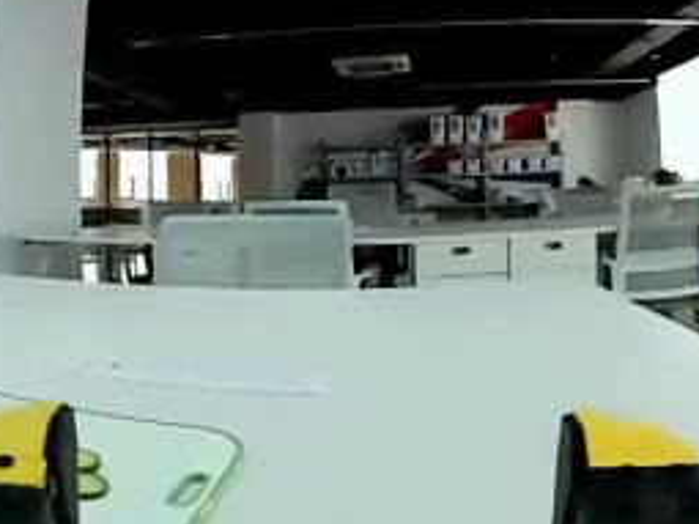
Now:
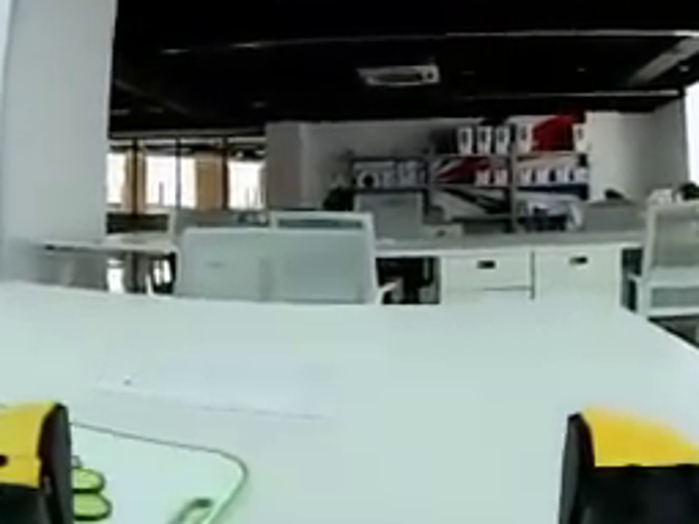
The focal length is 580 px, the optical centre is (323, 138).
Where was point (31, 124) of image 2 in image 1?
[5, 119]
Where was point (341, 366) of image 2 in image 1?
[325, 346]
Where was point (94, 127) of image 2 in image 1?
[68, 120]
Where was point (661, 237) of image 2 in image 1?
[635, 222]
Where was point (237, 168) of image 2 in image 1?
[208, 160]
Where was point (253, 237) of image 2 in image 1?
[230, 225]
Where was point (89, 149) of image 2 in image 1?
[63, 143]
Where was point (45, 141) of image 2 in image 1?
[19, 135]
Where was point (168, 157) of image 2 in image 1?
[140, 151]
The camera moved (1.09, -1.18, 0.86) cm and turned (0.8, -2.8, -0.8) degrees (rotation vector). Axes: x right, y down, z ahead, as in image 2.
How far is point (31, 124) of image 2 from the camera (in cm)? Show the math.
Match in image 1: (5, 119)
Lens distortion: too large to triangulate
Depth by eye ≈ 290.8 cm
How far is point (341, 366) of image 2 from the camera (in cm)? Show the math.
Match in image 1: (325, 346)
Lens distortion: too large to triangulate
Depth by eye ≈ 67.9 cm
